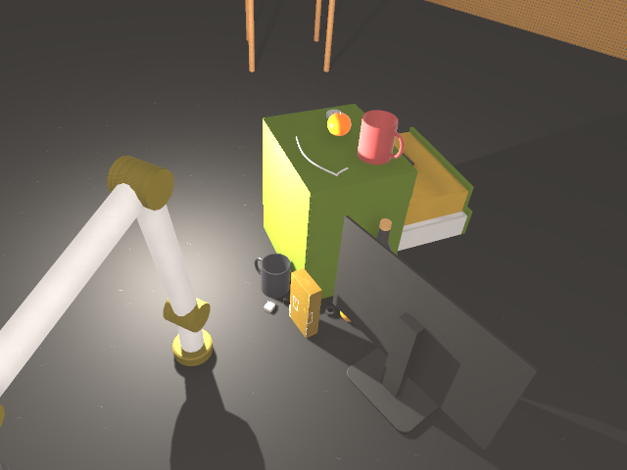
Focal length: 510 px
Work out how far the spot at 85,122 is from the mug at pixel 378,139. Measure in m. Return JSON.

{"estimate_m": 1.42}

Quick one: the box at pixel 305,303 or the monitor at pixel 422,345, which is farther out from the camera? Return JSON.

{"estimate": "box"}

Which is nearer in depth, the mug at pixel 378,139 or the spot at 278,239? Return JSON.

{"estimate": "mug at pixel 378,139"}

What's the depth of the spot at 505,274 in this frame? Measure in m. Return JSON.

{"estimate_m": 1.63}

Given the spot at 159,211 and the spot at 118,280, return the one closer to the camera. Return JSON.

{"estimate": "spot at 159,211"}

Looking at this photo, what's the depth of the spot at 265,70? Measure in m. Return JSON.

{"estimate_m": 2.57}

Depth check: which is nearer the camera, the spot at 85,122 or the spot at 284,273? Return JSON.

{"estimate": "spot at 284,273"}

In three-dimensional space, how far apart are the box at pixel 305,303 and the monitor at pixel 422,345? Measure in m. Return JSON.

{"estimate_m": 0.33}

